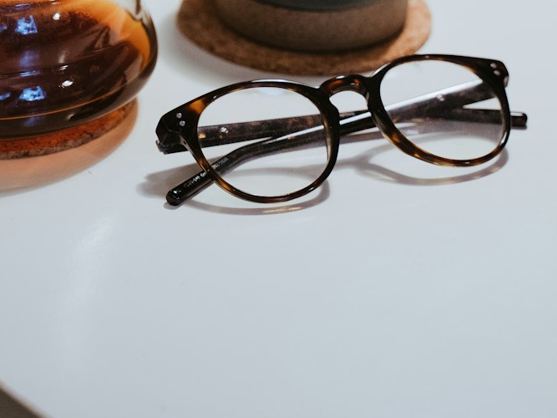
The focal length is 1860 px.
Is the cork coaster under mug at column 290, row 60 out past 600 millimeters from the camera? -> Yep.
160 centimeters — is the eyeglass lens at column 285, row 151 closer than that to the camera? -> Yep.
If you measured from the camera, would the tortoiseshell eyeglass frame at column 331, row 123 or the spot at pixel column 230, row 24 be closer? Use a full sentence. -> Between the tortoiseshell eyeglass frame at column 331, row 123 and the spot at pixel column 230, row 24, the one closer to the camera is the tortoiseshell eyeglass frame at column 331, row 123.
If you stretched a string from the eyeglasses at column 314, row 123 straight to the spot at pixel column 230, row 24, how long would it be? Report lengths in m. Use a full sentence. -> The real-world distance between the eyeglasses at column 314, row 123 and the spot at pixel column 230, row 24 is approximately 0.090 meters.
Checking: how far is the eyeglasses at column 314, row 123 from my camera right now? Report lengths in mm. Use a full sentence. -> The range from the camera to the eyeglasses at column 314, row 123 is 698 millimeters.
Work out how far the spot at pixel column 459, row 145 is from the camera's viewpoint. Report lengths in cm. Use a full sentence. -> In camera coordinates, the spot at pixel column 459, row 145 has a depth of 70.0 centimeters.
